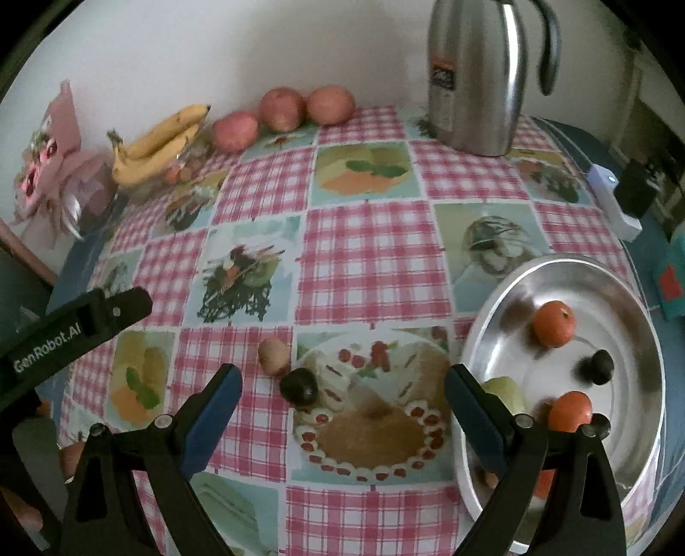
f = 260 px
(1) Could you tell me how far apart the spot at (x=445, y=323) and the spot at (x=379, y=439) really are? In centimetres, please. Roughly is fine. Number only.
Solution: 10
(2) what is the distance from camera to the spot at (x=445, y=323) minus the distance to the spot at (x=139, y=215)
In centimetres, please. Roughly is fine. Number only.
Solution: -15
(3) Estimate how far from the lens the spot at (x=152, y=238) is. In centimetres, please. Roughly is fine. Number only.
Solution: 29
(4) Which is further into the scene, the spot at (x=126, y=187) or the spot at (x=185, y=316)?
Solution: spot at (x=126, y=187)
